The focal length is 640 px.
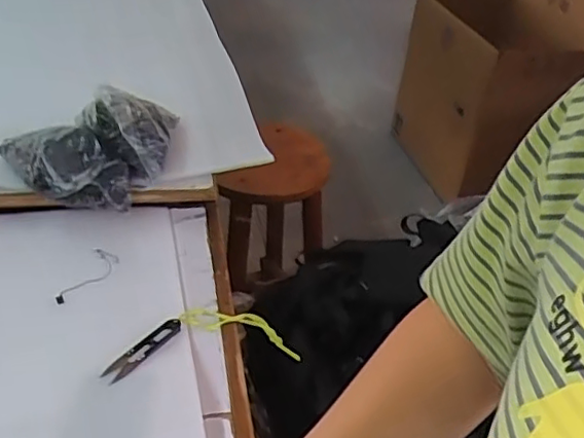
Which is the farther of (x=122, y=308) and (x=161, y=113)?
(x=161, y=113)

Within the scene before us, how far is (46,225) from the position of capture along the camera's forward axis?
0.78 metres

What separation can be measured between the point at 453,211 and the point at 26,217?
0.73m

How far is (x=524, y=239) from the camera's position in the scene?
29.2 cm

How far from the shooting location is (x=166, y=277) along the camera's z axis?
78.0 cm

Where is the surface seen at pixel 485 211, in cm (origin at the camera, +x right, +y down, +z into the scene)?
(10.1, -0.4, 33.3)

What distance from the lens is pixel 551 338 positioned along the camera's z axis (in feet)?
0.73

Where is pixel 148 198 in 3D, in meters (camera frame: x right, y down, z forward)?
(-0.186, -0.026, 0.833)

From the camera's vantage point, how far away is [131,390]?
609mm

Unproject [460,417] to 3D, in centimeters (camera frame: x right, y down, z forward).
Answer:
(9.7, 11.5, 37.0)

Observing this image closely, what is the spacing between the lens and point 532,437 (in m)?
0.21

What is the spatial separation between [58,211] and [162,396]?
0.31 meters

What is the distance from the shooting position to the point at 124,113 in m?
0.79

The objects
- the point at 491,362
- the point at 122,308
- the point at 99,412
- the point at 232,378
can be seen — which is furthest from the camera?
the point at 122,308

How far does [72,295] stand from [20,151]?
0.695ft

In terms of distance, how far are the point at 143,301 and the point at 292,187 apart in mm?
536

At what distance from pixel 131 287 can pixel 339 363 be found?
300mm

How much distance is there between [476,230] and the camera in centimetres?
34.1

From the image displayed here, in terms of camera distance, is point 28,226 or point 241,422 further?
point 28,226

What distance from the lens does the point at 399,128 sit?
2629mm

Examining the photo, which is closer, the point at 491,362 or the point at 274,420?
the point at 491,362

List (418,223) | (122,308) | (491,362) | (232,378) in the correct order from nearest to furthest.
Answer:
1. (491,362)
2. (232,378)
3. (122,308)
4. (418,223)

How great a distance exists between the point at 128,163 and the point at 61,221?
10.8 cm
